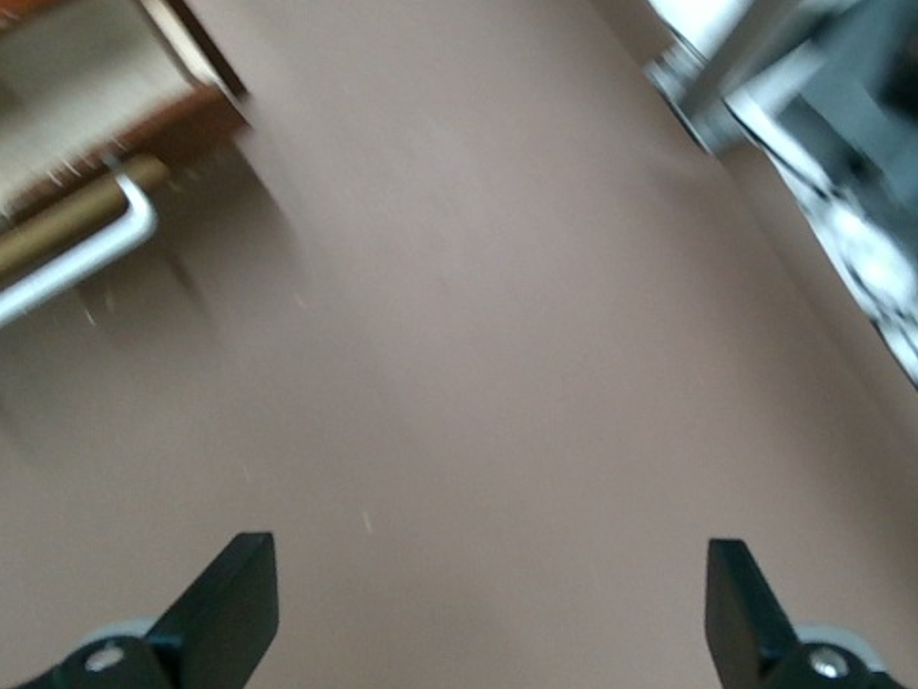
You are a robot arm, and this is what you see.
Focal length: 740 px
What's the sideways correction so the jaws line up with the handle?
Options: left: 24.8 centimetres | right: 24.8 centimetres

left: 24.8 centimetres

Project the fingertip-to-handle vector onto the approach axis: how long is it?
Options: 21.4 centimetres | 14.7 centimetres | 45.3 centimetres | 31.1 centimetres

31.1 centimetres

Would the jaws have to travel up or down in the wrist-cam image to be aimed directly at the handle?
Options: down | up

up

